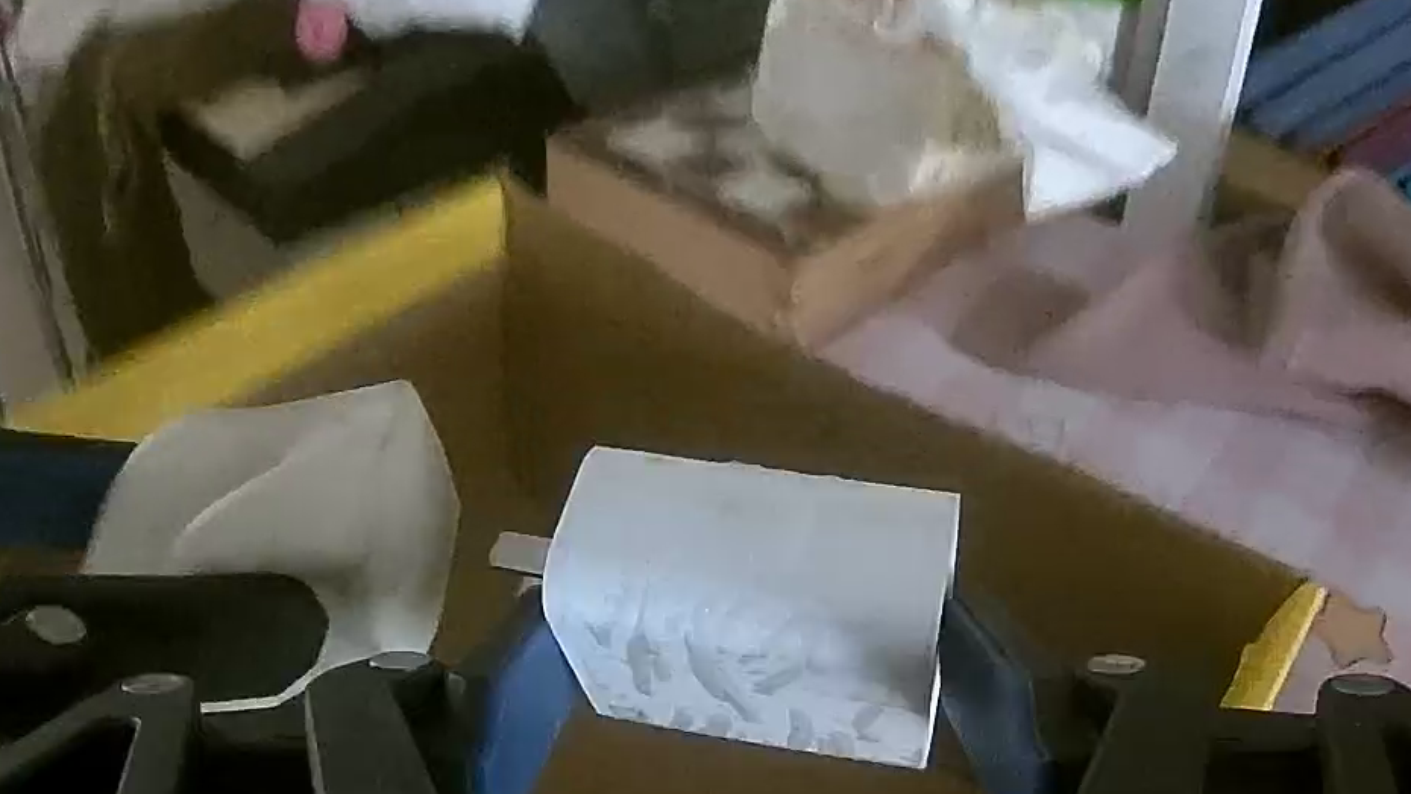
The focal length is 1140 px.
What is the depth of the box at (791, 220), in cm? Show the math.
True size ≈ 18.0 cm
Edges: (549, 149), (937, 264)
Size in pixels = √((937 − 549)² + (264 − 149)²) = 405 px
Distance from the camera = focal length × true size ÷ size in pixels = 1140 × 18.0 ÷ 405 = 50.7 cm
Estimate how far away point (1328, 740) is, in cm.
7.7
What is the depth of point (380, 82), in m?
0.59
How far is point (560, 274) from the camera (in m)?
0.31
